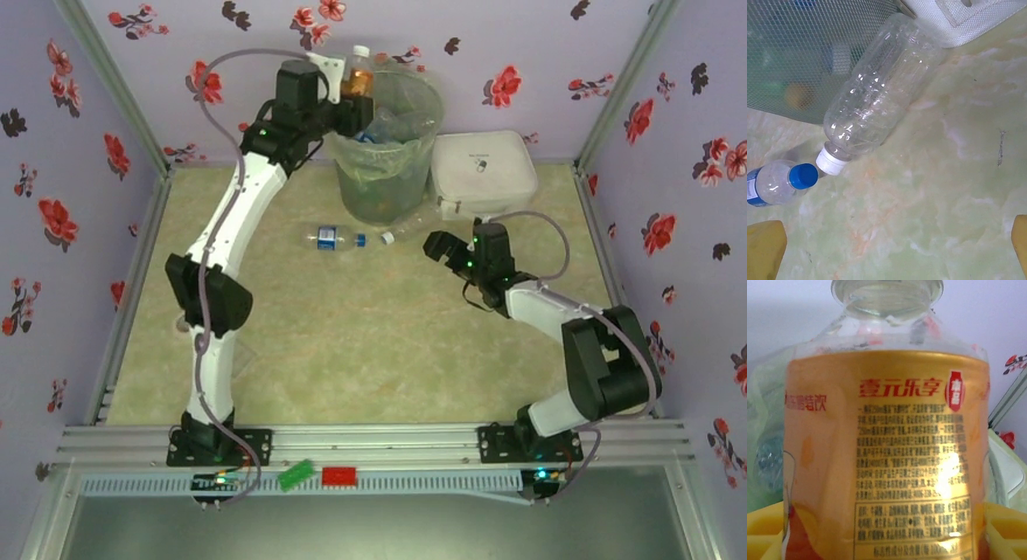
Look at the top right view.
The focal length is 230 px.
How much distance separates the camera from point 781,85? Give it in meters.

0.21

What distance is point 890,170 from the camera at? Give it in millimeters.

230

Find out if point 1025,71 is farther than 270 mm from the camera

No

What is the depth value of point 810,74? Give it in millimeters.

213

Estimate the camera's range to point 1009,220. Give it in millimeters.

151

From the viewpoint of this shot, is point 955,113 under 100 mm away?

No

